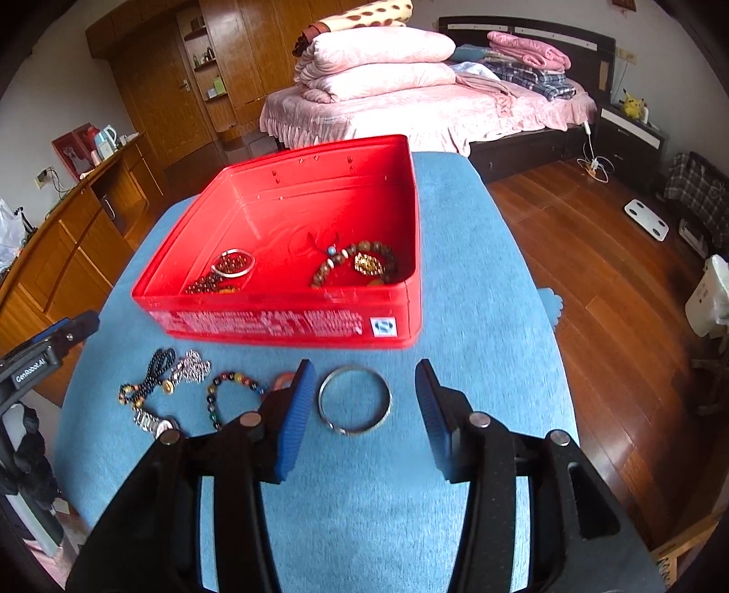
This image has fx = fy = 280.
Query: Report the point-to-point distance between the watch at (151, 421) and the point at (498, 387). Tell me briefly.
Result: It's about 28.0 centimeters.
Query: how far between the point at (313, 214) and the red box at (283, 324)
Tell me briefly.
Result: Roughly 17.9 centimeters.
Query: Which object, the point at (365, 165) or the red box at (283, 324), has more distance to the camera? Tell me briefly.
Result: I'd go with the point at (365, 165).
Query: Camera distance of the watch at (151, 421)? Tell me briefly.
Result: About 17.3 centimeters.
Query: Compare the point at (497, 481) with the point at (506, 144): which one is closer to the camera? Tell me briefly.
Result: The point at (497, 481).
